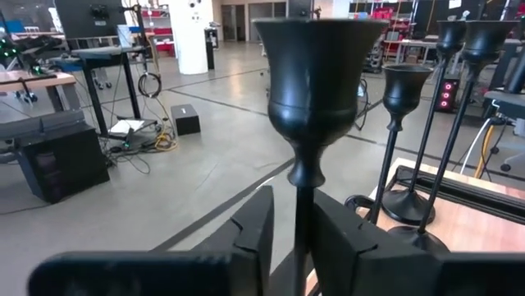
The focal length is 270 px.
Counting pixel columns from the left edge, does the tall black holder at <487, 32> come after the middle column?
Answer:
yes
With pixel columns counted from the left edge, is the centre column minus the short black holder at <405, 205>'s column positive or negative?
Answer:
negative
